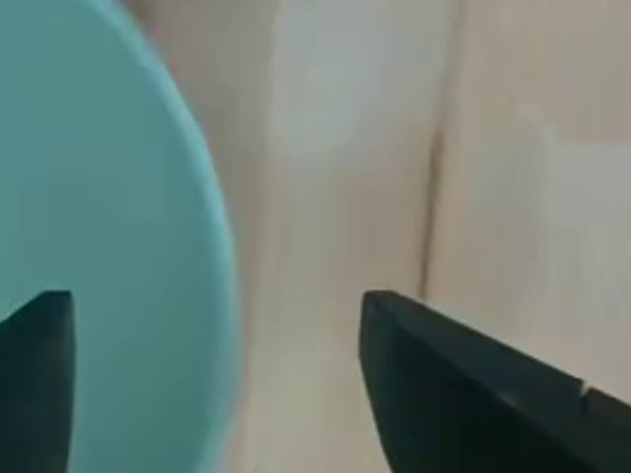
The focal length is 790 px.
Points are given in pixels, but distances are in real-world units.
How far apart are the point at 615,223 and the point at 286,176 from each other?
0.075 meters

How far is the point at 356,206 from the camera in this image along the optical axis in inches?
7.76

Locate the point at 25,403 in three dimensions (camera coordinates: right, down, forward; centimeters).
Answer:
(-2.8, 1.6, 7.3)

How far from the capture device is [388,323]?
10.2 centimetres

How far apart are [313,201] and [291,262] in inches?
0.63

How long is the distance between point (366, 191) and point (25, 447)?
5.23 inches

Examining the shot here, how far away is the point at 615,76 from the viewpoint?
19.2 cm

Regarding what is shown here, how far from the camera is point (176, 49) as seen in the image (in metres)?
0.192

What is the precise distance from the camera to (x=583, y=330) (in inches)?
7.69

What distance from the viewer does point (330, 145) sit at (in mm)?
197

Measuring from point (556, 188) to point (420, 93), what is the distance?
38 mm

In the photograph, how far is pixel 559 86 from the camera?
19.3 centimetres

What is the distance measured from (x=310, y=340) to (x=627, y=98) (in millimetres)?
91

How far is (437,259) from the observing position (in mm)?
197

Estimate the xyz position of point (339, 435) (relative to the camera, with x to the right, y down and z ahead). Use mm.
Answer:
(5, 48, 201)

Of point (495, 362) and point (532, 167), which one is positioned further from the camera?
point (532, 167)

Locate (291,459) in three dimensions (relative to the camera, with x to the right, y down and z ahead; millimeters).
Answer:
(-7, 55, 202)

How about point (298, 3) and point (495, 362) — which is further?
point (298, 3)

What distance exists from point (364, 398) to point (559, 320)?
48mm

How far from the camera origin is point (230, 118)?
0.197 m
